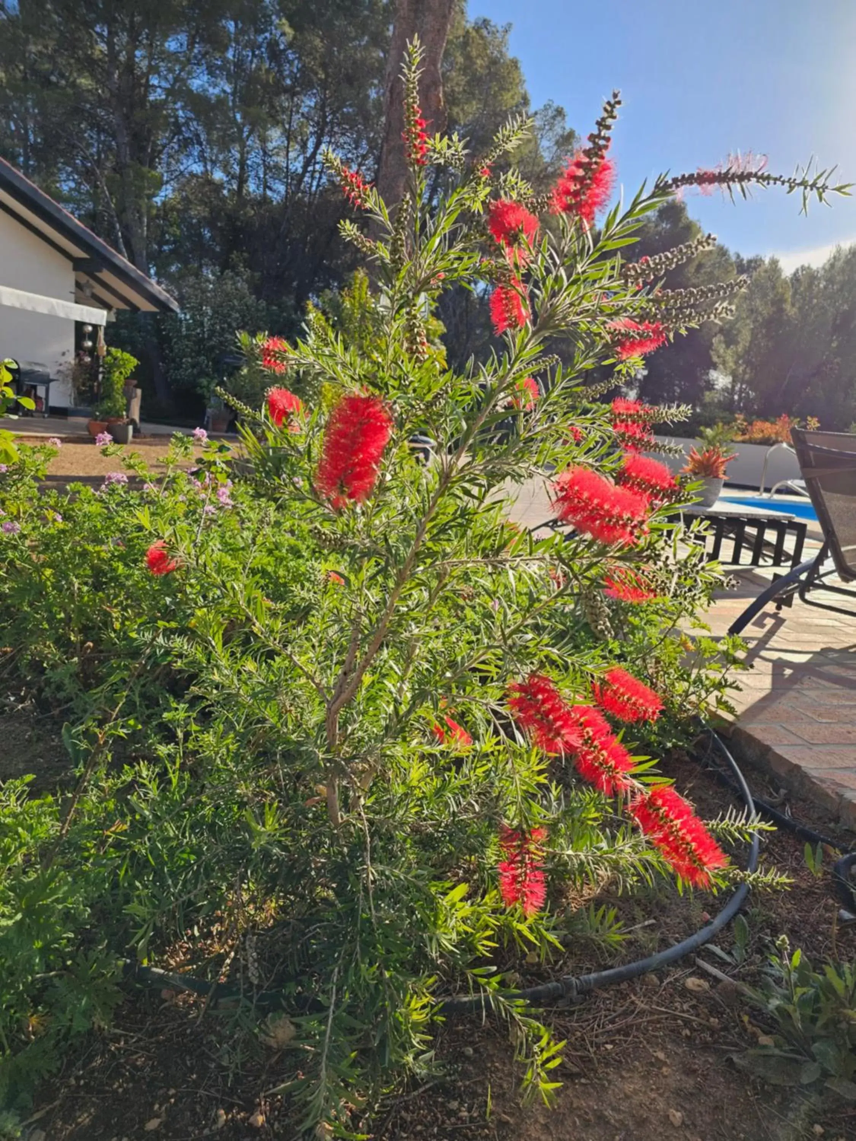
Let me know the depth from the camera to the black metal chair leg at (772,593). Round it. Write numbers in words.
two hundred ninety-one centimetres
